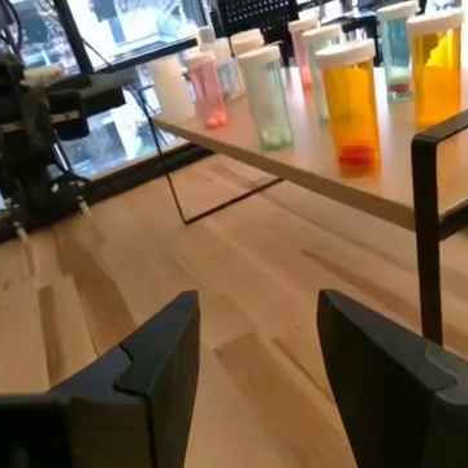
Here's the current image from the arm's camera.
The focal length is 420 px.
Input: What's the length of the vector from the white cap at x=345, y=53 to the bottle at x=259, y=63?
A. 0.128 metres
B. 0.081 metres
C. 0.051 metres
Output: B
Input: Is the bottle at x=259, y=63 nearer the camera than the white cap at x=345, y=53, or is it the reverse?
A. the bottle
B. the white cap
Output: B
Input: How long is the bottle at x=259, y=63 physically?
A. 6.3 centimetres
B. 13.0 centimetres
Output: A
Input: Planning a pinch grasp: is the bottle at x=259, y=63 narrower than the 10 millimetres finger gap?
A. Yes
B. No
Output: B
